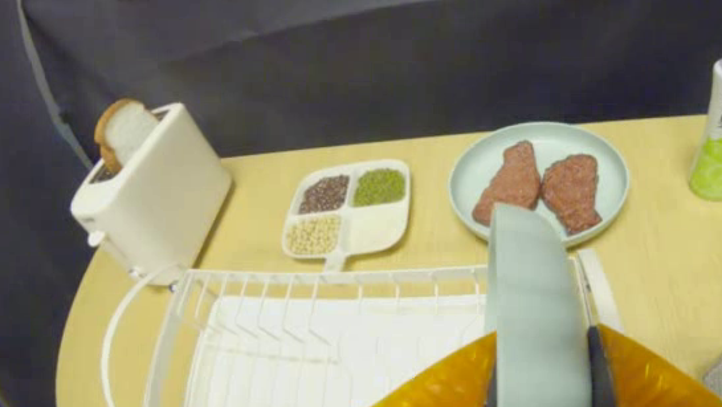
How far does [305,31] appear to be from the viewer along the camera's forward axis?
0.618 m

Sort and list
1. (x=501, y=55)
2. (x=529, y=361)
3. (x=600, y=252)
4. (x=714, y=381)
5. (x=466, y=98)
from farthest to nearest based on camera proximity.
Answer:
(x=466, y=98) → (x=501, y=55) → (x=600, y=252) → (x=714, y=381) → (x=529, y=361)

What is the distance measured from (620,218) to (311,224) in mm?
364

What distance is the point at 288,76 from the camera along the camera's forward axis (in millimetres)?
686

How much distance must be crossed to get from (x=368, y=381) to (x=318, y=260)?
0.184 m

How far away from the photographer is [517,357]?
113 mm

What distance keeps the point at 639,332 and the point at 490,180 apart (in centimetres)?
26.8

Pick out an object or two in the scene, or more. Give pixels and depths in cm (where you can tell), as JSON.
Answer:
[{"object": "pale wooden worktop", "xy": [698, 275], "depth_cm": 30.0}, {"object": "white wire dish rack", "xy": [286, 342]}, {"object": "plate", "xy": [535, 342]}, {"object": "toaster", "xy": [155, 196]}]

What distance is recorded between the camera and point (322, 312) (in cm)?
42.9

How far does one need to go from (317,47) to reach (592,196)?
0.482 meters

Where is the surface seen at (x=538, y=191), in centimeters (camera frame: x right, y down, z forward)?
(19.7, -1.4, 44.7)

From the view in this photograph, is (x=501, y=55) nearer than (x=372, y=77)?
Yes

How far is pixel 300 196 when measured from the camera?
1.945 feet

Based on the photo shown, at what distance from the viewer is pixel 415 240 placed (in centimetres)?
47.2

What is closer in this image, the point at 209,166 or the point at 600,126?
the point at 600,126

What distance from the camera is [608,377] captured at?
0.096 m

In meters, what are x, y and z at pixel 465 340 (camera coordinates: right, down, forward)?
(0.081, 0.137, 0.349)

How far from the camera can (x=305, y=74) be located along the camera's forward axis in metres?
0.678
